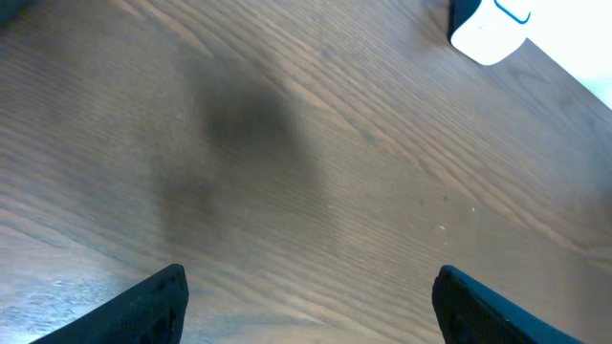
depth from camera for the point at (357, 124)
About 32.5 cm.
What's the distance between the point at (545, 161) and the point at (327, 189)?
About 38.8 cm.
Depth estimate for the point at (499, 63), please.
About 47.4 cm.
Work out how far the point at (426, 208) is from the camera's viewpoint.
About 34.1 cm.
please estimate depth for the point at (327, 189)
About 29.2 cm.
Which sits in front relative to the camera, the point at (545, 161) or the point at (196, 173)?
The point at (196, 173).
